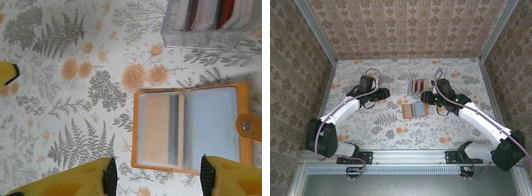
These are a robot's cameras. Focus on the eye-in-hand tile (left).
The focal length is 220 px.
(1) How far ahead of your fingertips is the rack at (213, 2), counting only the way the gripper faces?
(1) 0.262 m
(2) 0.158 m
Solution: (2) 0.158 m
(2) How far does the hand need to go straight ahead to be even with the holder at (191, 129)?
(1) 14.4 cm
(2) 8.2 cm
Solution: (1) 14.4 cm
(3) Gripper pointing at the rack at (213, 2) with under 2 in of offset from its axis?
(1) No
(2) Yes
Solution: (1) No
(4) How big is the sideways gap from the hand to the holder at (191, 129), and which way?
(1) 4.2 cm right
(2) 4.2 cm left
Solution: (1) 4.2 cm right
